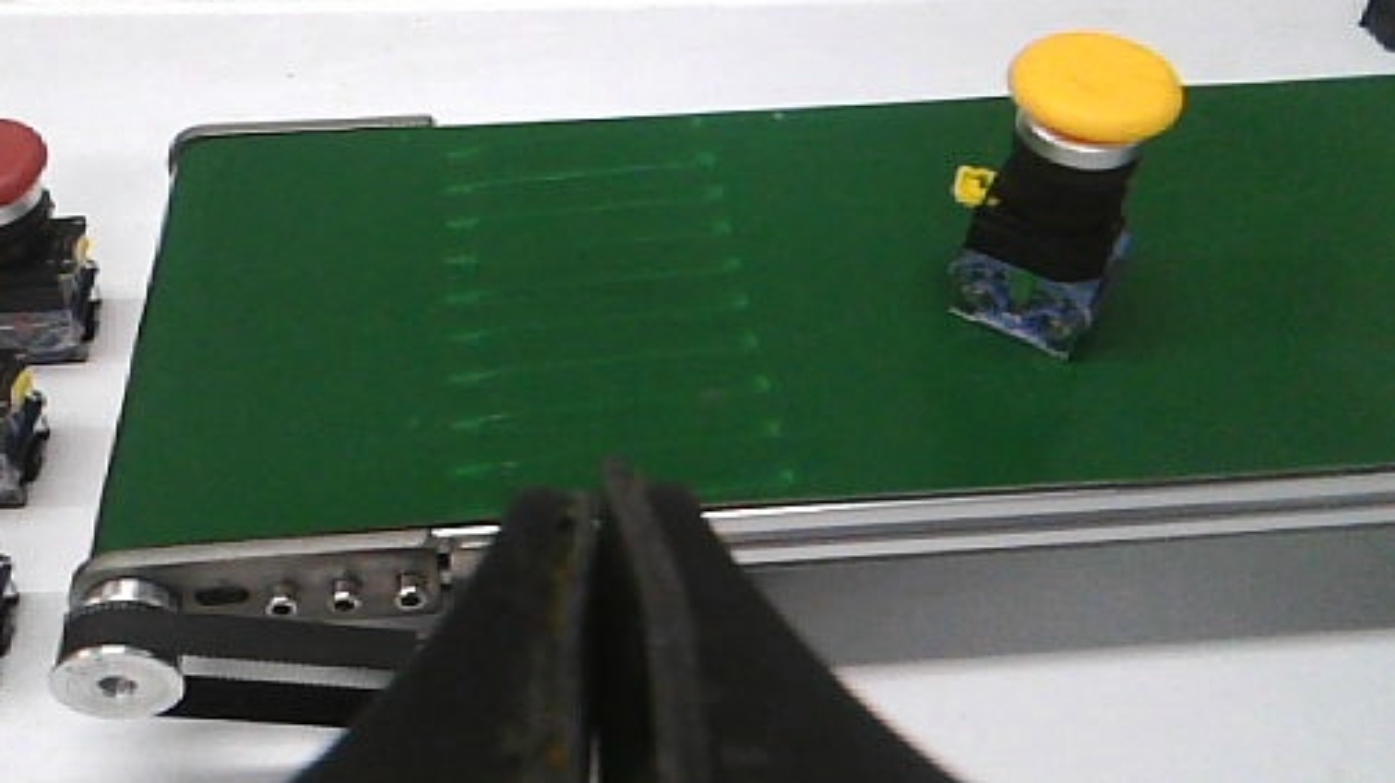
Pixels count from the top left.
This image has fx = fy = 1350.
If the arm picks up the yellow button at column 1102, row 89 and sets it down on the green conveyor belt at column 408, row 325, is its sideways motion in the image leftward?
Yes

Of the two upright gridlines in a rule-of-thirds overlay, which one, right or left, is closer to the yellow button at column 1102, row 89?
Right

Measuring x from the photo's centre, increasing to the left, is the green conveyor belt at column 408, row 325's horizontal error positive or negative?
Positive

